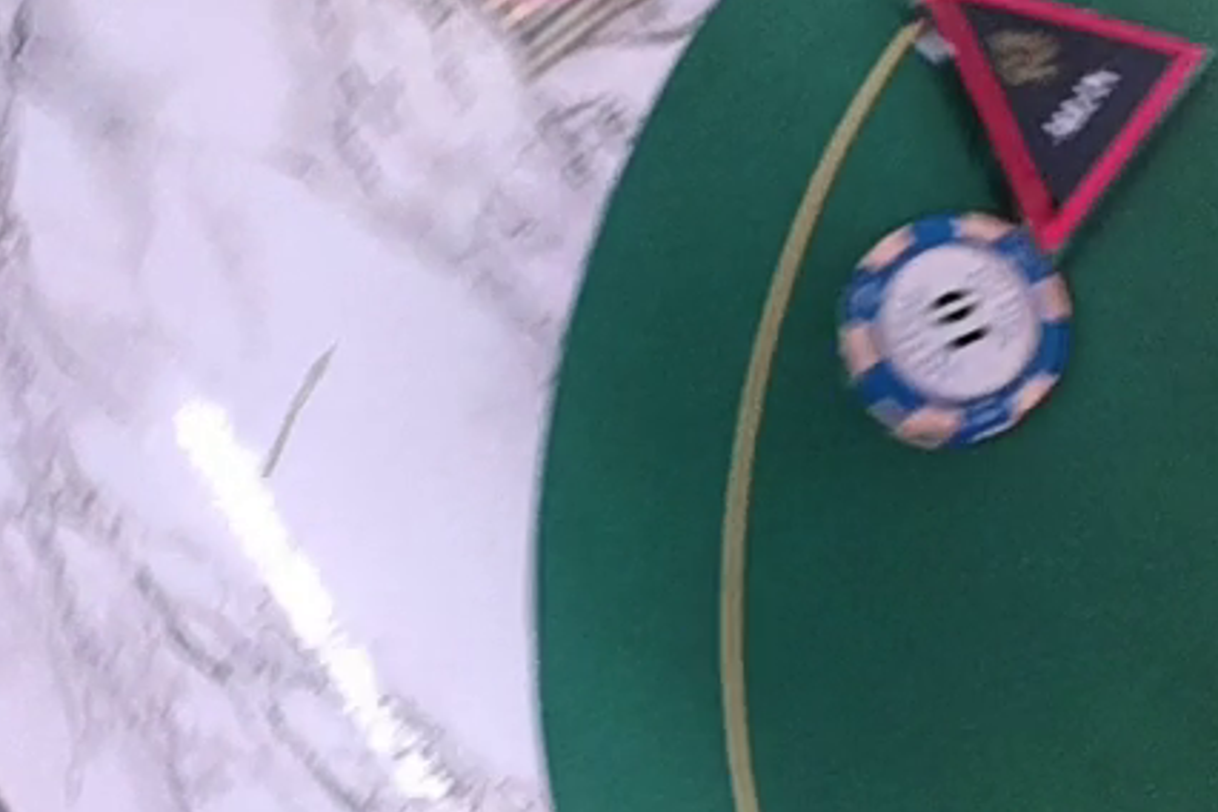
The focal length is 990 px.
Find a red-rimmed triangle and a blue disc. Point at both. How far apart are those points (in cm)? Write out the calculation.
Red-rimmed triangle: pixel (1070, 87), depth ≈ 17.4 cm
Blue disc: pixel (956, 313), depth ≈ 17.0 cm
Gap across the image ≈ 5.5 cm
Depth gap = 17.4 - 17.0 = 0.4 cm
Straight-line distance = sqrt(gap across the image^2 + depth gap^2) = sqrt(5.5^2 + 0.4^2) = 5.5 cm
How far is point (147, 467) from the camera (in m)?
0.18
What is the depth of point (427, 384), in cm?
18.5
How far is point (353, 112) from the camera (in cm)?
18.6
